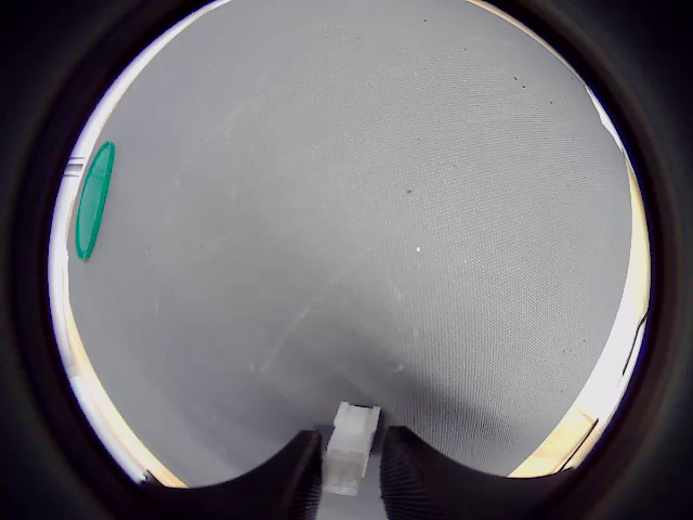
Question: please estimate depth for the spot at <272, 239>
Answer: around 8.5 cm

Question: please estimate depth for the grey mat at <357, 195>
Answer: around 8.0 cm

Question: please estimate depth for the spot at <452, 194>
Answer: around 7.6 cm

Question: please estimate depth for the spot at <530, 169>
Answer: around 7.2 cm

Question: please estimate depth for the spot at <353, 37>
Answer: around 7.8 cm

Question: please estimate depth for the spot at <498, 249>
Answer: around 7.5 cm

